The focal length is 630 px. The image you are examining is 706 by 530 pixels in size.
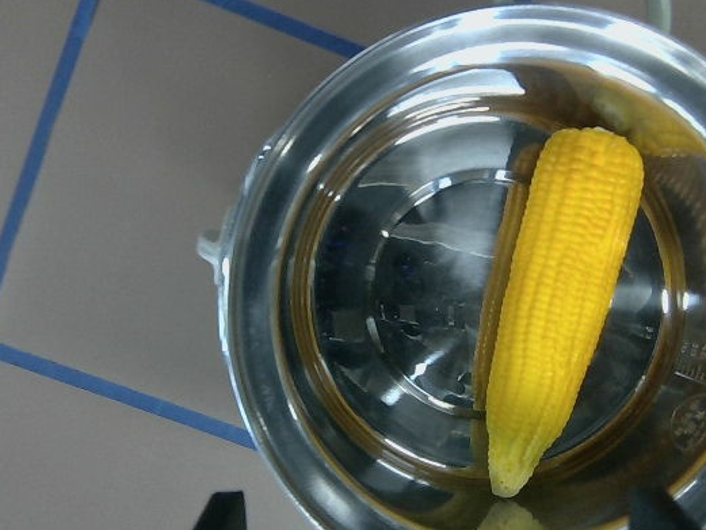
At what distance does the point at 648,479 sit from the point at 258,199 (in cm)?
21.0

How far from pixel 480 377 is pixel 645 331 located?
0.292 ft

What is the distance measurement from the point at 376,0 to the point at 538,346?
224 mm

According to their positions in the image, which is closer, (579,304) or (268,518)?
(579,304)

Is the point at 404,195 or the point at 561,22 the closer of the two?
the point at 561,22

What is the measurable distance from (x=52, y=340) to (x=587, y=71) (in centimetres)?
32.9

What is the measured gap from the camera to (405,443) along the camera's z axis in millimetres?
324

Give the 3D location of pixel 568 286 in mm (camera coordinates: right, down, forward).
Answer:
(98, 10, 281)

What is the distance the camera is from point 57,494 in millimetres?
387

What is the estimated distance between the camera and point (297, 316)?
0.953ft

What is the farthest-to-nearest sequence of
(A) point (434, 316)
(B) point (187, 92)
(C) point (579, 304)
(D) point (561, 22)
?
(B) point (187, 92)
(A) point (434, 316)
(C) point (579, 304)
(D) point (561, 22)

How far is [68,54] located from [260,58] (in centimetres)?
11.2

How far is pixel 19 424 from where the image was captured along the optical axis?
1.266 ft

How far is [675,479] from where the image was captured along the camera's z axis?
0.263 m

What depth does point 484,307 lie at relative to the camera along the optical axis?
33.5 cm

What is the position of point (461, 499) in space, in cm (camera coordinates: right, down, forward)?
(5.1, 11.1, 29.2)

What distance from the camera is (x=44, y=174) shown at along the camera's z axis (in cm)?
38.0

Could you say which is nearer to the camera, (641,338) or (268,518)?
(641,338)

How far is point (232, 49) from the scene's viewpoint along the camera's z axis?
0.375 meters

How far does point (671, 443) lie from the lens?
281mm

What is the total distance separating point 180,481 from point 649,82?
0.333 metres

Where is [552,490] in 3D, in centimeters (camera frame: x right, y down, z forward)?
(9.6, 10.9, 29.7)

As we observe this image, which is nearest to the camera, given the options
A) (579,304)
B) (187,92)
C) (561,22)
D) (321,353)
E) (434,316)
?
(561,22)
